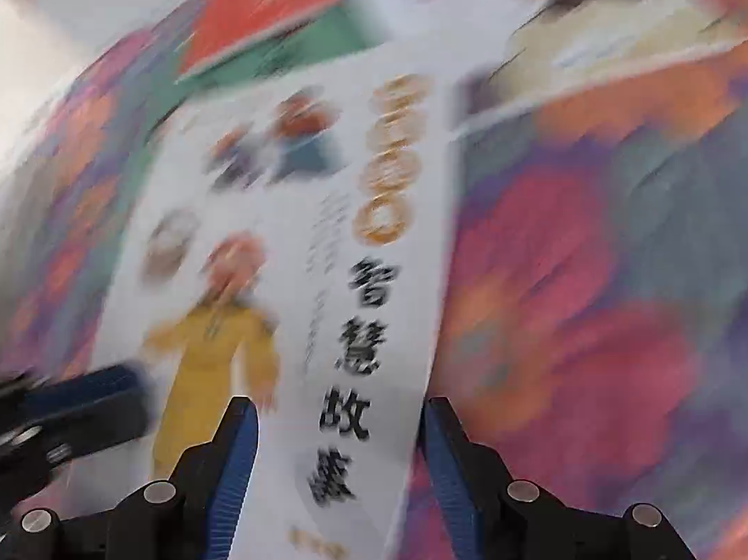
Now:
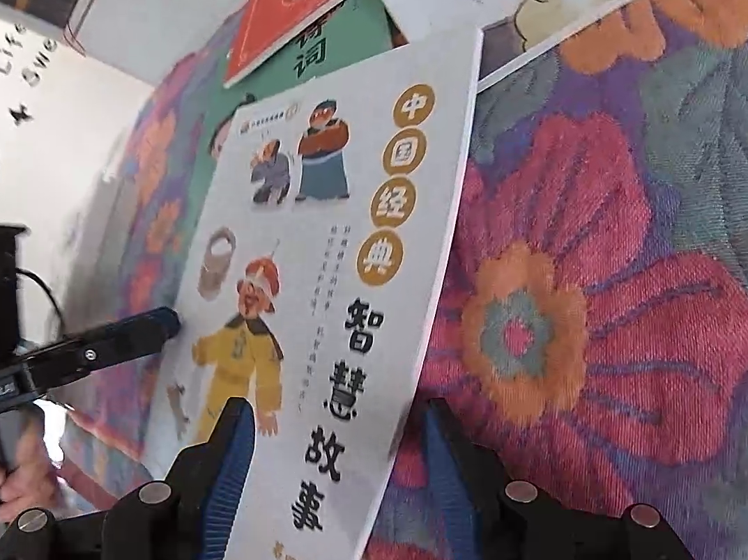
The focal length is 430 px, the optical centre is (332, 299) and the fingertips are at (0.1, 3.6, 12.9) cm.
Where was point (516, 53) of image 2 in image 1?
[494, 108]
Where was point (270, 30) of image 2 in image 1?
[234, 30]
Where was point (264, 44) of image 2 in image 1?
[226, 43]
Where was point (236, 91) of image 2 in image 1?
[187, 85]
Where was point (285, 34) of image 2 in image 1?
[251, 38]
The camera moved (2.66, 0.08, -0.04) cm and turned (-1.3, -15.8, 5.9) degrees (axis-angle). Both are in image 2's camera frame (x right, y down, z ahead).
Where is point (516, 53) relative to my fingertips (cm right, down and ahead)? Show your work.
Same point in image 1: (494, 108)
Lens distortion: too large to triangulate
Depth by eye ≈ 11.9 cm
Right of the camera ≈ 6.2 cm
Down from the camera ≈ -8.4 cm
Offset = (right, down, depth) − fingertips = (6.2, -8.4, 11.9) − (0.1, 3.6, 12.9) = (6.1, -12.0, -1.0) cm
Between the fingers? no
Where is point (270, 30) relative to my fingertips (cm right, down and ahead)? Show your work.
Same point in image 1: (234, 30)
Lens distortion: too large to triangulate
Depth by eye ≈ 24.6 cm
Right of the camera ≈ -4.2 cm
Down from the camera ≈ -18.1 cm
Offset = (right, down, depth) − fingertips = (-4.2, -18.1, 24.6) − (0.1, 3.6, 12.9) = (-4.3, -21.7, 11.7) cm
Between the fingers? no
